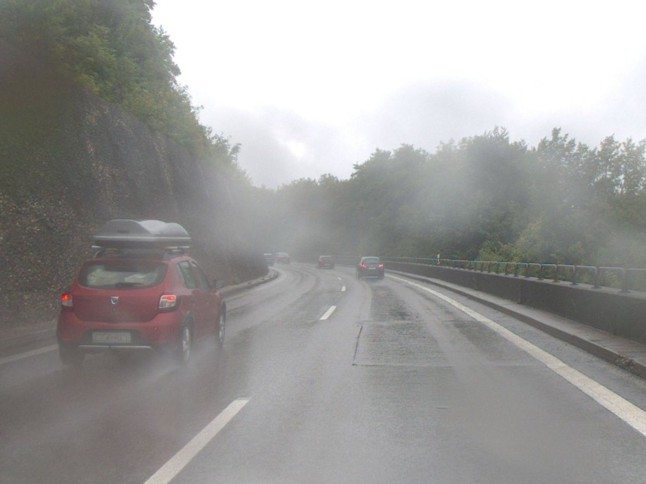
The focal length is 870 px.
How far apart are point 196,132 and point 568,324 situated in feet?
96.7

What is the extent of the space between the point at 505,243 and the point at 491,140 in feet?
28.5

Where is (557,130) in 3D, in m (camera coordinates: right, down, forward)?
(12.06, -5.48, 43.88)

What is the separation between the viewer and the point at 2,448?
10191mm

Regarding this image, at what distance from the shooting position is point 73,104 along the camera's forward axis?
2474 centimetres

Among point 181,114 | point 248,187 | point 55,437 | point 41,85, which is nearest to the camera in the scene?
point 55,437

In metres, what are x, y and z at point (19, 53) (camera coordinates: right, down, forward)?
(-7.29, -4.34, 21.65)

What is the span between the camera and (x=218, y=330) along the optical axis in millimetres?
13442

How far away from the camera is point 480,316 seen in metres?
21.5

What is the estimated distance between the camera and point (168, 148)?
36.5m

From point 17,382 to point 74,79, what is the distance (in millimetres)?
19514

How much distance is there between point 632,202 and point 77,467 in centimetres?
693

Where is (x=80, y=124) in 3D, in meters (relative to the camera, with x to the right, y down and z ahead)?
(-6.69, -3.10, 24.72)

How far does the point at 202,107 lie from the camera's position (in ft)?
153

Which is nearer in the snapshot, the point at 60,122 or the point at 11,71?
the point at 11,71

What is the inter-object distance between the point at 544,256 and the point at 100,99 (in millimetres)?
26946

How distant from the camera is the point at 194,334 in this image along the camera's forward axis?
11.2 metres

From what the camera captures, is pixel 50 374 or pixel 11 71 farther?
pixel 11 71

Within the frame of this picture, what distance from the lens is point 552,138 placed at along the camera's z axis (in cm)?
4402

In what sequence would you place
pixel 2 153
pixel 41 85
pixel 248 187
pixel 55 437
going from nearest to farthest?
pixel 55 437
pixel 2 153
pixel 41 85
pixel 248 187

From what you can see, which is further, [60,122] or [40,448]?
[60,122]

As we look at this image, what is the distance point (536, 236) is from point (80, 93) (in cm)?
3388

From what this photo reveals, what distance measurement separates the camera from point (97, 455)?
1034 cm
